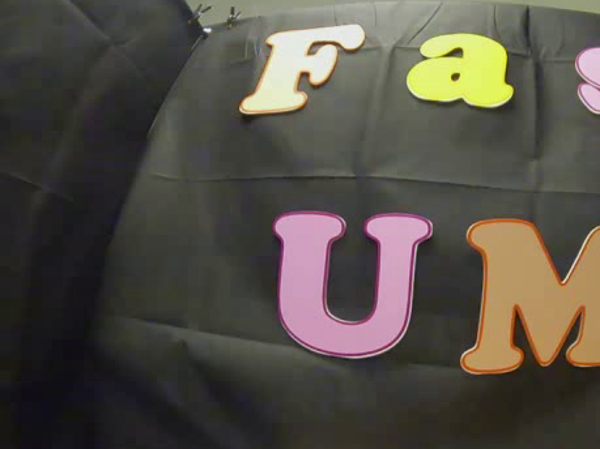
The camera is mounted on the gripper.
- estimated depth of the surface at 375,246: 72.7 cm
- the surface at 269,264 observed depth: 79.1 cm
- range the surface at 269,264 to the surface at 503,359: 47.3 cm
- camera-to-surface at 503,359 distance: 59.9 cm
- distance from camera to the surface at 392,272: 69.9 cm
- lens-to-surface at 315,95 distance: 86.5 cm
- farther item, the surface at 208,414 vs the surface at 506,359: the surface at 208,414
